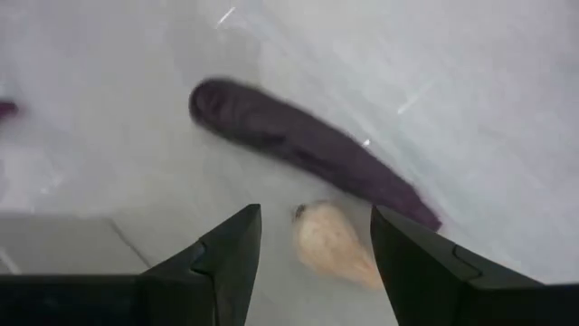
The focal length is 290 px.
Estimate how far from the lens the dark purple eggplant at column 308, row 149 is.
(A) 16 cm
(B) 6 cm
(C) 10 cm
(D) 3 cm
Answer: A
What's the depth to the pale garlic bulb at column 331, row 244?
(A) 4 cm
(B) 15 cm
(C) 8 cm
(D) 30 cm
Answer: B
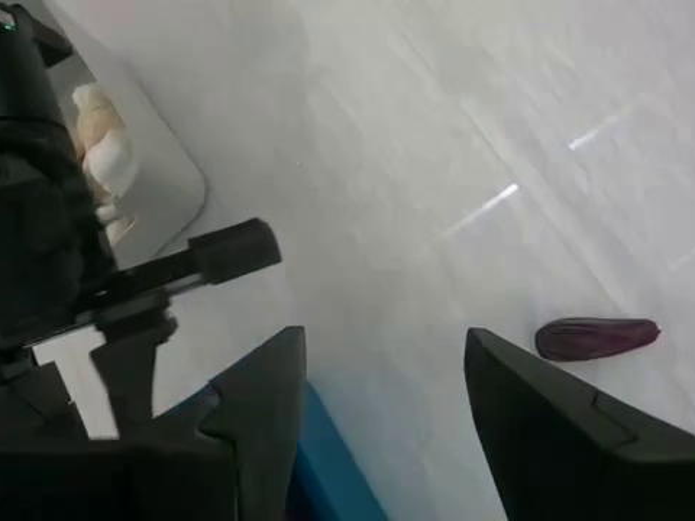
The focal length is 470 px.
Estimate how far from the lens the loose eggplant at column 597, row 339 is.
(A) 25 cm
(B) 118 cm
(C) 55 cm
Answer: A
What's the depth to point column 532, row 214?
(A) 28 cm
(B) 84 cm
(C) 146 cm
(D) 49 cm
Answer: A
